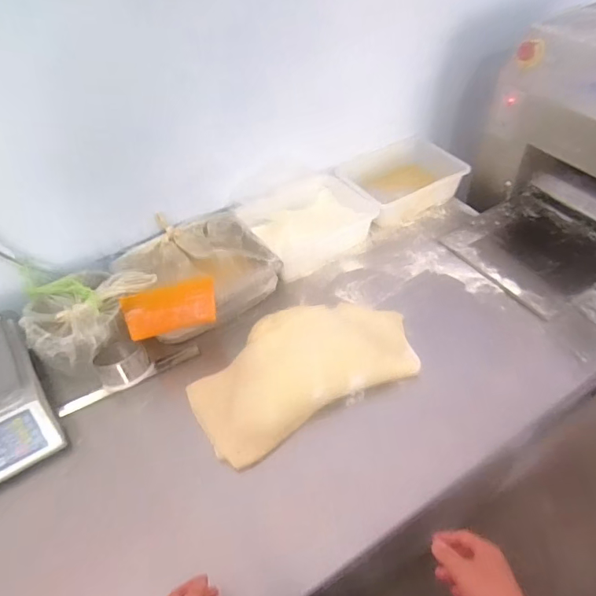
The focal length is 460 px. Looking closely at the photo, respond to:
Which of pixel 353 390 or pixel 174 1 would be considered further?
pixel 174 1

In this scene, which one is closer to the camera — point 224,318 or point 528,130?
point 224,318

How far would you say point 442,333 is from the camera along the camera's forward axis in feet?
3.541

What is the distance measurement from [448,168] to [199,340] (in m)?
0.828

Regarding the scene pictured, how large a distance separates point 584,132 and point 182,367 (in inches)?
42.85

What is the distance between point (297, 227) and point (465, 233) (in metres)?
0.447

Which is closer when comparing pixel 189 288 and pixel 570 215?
pixel 189 288

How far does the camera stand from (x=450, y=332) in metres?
1.076

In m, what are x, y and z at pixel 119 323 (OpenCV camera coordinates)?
(-0.371, 0.054, 0.956)

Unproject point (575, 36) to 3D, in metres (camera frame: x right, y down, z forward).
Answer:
(0.614, -0.577, 1.020)

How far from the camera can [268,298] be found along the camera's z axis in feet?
3.646

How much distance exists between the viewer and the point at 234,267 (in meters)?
1.133

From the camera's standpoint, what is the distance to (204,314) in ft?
3.424

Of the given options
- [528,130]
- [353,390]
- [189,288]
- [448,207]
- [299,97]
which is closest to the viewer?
[353,390]

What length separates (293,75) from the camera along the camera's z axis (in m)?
1.411

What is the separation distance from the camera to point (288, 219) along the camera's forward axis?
122.8 cm

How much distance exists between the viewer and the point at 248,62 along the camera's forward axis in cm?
137.7

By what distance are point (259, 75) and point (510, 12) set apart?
977 millimetres

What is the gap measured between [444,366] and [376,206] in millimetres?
465

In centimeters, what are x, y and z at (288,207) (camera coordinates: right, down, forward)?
(-2.6, -24.1, 124.2)

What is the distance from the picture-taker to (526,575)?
4.610 ft

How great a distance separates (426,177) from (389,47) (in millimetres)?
694

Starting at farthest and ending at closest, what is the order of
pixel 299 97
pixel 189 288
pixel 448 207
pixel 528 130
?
pixel 299 97 > pixel 448 207 > pixel 528 130 > pixel 189 288
